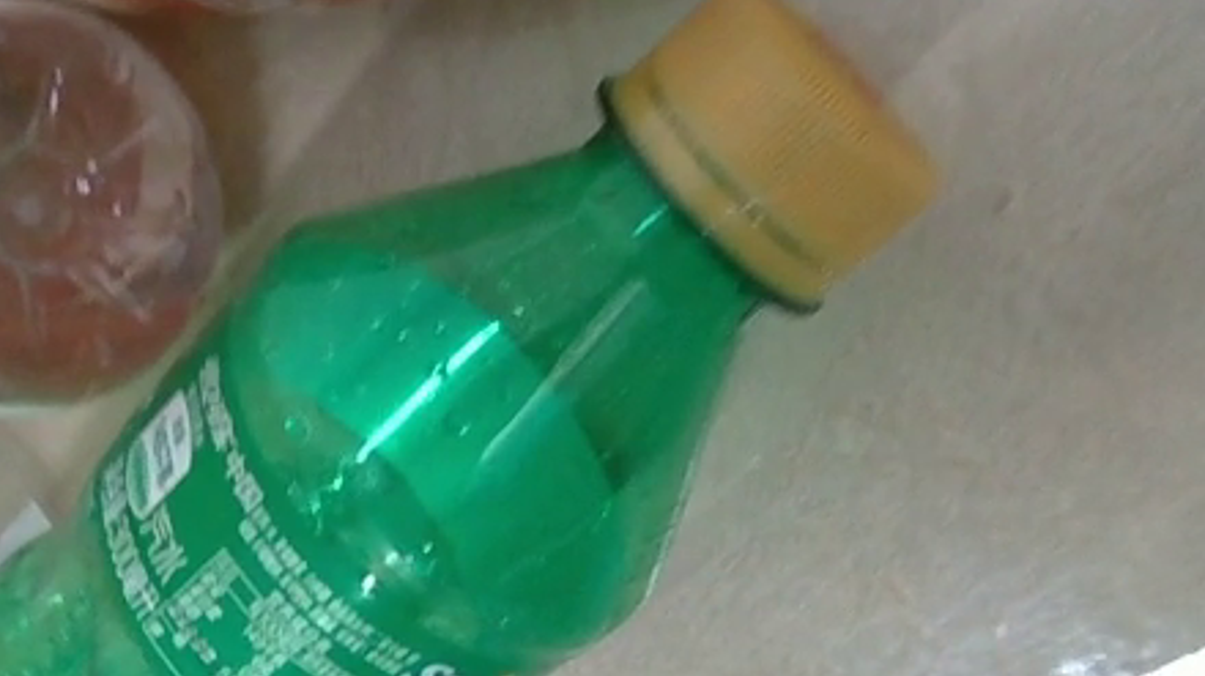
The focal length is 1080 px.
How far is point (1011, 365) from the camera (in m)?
0.130
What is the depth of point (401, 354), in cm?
10.8
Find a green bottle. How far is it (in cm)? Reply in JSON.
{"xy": [401, 488], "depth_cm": 10.7}
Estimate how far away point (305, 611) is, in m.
0.112
